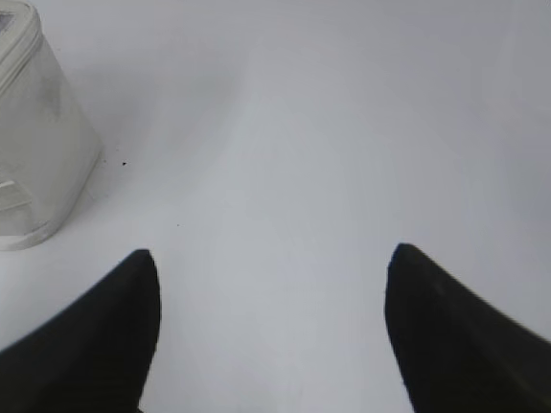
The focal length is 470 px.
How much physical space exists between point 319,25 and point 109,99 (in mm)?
256

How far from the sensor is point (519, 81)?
0.48 meters

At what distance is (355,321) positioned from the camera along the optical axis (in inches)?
14.06

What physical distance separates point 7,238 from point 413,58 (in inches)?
17.06

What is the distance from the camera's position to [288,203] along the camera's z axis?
1.372 ft

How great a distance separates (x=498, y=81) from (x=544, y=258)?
0.20 metres

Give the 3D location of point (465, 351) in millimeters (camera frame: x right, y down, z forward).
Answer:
(31, 24, 78)

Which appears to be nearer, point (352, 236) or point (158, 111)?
point (352, 236)

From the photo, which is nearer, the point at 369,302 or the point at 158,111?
the point at 369,302

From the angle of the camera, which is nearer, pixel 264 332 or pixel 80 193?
pixel 264 332

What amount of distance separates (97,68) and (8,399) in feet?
1.74

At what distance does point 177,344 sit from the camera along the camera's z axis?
356mm

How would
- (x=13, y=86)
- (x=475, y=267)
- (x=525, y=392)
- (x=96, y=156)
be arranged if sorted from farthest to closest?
(x=96, y=156), (x=475, y=267), (x=13, y=86), (x=525, y=392)

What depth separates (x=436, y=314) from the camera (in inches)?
3.57

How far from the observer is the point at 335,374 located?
33.8 centimetres

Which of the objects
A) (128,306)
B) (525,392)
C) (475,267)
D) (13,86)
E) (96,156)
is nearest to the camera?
(525,392)

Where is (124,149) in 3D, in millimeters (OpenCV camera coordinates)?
(-149, -57, 464)

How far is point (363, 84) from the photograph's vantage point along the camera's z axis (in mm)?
495

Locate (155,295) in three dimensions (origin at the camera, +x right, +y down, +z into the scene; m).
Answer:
(-0.030, 0.022, 0.118)

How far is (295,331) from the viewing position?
1.168 ft

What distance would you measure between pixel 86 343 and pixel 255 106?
0.42 m

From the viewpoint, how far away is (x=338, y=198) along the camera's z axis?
418mm

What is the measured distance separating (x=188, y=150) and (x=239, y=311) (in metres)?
0.17
